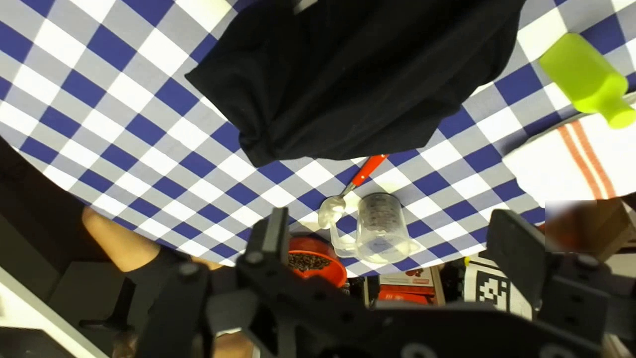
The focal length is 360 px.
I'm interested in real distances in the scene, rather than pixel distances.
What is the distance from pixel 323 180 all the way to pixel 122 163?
0.303 meters

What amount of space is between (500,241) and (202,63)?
271 millimetres

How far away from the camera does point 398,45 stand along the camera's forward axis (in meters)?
0.322

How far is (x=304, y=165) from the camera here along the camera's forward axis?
54.3 centimetres

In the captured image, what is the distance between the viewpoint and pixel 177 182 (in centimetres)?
57.4

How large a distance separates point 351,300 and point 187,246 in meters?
0.670

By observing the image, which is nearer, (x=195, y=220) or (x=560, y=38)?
(x=560, y=38)

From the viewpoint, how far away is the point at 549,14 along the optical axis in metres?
0.372

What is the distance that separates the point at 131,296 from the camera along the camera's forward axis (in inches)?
52.36

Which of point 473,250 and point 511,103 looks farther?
point 473,250

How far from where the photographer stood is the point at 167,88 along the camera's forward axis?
45.3 cm

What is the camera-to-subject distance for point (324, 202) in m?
0.592

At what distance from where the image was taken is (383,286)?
64.86 inches

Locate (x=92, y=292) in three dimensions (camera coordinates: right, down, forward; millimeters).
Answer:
(-1232, 621, 1997)

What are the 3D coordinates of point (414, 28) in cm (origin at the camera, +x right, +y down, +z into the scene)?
(8.5, -13.2, 31.9)

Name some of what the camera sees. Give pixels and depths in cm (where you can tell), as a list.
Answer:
- red-handled spoon (367, 169): 53.7 cm
- cloth (348, 89): 32.9 cm
- clear measuring cup (382, 229)

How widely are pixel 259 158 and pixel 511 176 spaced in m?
0.397

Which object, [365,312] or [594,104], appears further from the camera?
[594,104]
